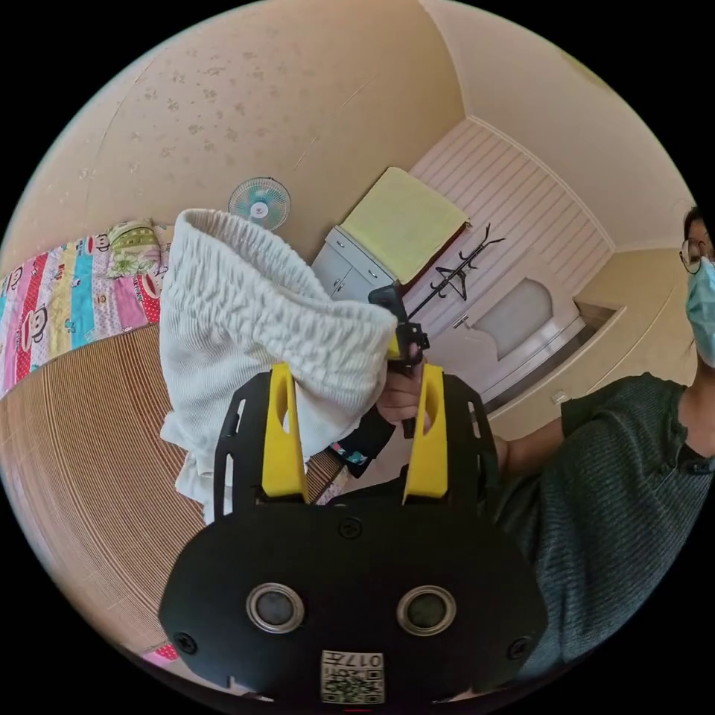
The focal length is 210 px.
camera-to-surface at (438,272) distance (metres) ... 1.9
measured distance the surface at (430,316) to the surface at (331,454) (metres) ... 1.9
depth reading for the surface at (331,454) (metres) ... 0.6
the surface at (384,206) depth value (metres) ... 1.6
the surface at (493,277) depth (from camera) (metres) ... 1.7
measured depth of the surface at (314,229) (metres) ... 1.6
